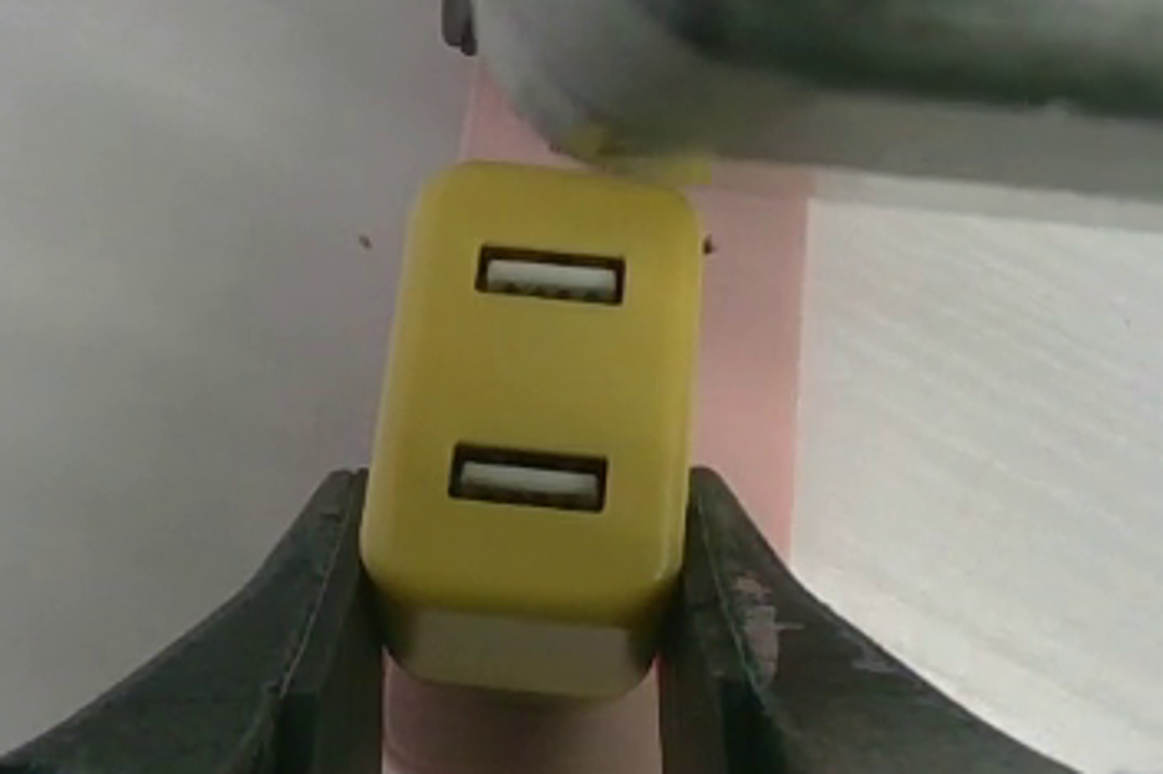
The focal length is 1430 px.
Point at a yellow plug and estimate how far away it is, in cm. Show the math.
Location: (532, 446)
Edge pixels: (382, 408), (685, 452)
Apparent span = sqrt((685 - 382)^2 + (452 - 408)^2) = 306 px
True span: about 2.4 cm
Depth = focal length * true span / apparent span = 1430 * 2.4 / 306 = 11.2 cm
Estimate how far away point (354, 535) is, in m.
0.12
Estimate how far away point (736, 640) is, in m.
0.10
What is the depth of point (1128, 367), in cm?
21.1
